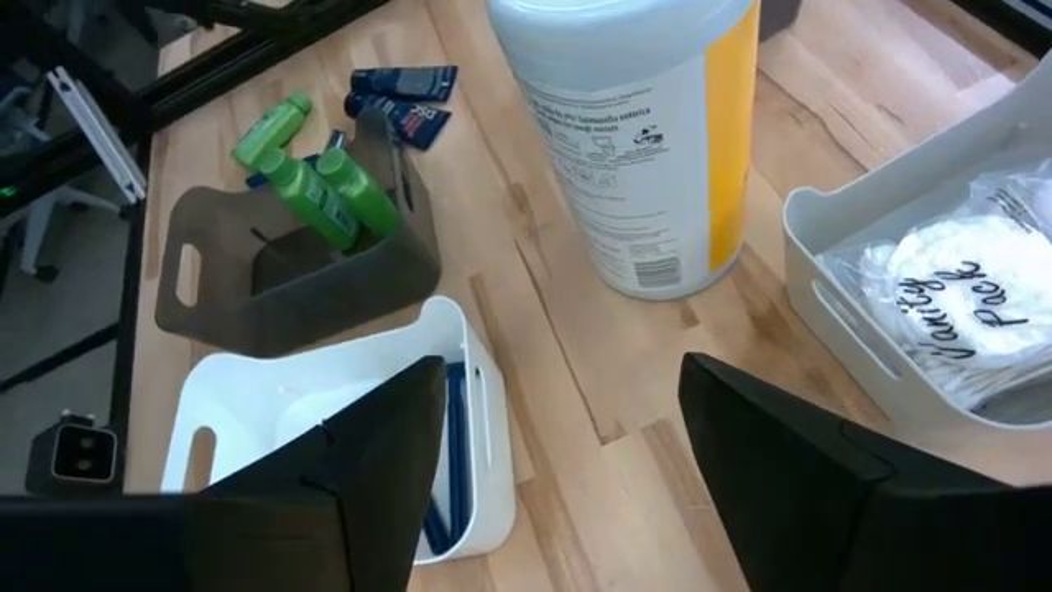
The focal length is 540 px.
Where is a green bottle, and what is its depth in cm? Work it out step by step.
Position in the image: (313, 199)
Opposite edges: (264, 151), (354, 242)
Size in pixels = sqrt((354 - 264)**2 + (242 - 151)**2) = 128 px
Real size ~ 9.6 cm
Depth = focal length * real size / size in pixels = 540 * 9.6 / 128 = 40.5 cm
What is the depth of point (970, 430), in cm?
21.5
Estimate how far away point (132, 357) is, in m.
0.486
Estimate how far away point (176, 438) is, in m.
0.323
